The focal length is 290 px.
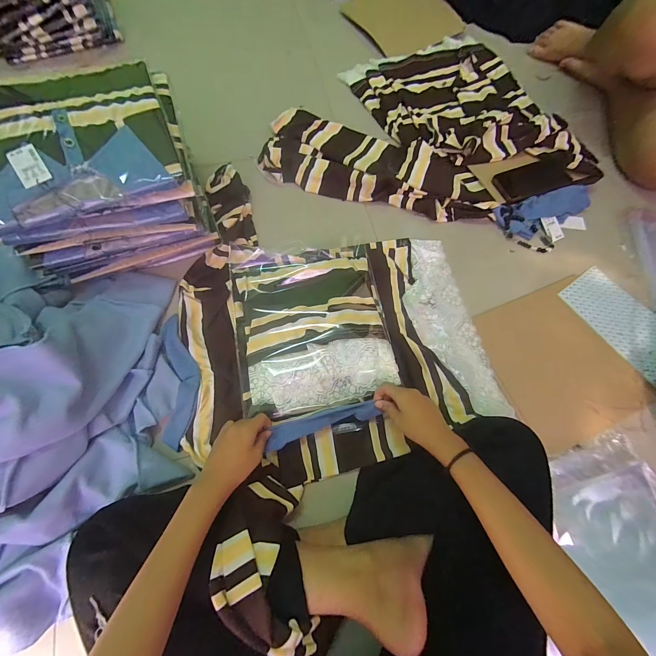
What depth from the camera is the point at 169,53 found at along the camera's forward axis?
2.450 ft

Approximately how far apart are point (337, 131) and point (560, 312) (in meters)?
0.61

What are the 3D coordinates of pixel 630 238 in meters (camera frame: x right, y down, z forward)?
(0.643, -0.189, 0.622)

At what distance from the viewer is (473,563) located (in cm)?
38.3

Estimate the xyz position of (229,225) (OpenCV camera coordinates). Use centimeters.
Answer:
(-18.9, -19.8, 56.3)

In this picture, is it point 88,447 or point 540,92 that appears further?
point 540,92

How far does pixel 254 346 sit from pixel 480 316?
0.47m

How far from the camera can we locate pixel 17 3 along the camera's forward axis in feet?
2.14

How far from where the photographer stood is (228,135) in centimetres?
68.7

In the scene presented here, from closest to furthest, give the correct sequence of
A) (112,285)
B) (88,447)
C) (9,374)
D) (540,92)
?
(9,374)
(88,447)
(112,285)
(540,92)

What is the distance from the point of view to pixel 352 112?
2.321 ft

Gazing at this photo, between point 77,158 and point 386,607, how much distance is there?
68.2cm

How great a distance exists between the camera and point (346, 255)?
580 millimetres

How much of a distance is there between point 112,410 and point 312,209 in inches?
20.26

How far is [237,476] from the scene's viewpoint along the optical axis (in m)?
0.36

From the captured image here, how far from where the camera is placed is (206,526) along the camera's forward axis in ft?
1.06

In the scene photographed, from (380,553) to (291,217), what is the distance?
0.59 m

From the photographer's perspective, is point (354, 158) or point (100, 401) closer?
point (100, 401)

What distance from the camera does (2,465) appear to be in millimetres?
351

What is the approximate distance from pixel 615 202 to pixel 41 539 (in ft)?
3.78

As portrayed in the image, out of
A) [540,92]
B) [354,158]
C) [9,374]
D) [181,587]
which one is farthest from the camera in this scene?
[540,92]

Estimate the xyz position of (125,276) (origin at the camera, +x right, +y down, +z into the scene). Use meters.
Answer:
(-0.388, -0.099, 0.560)
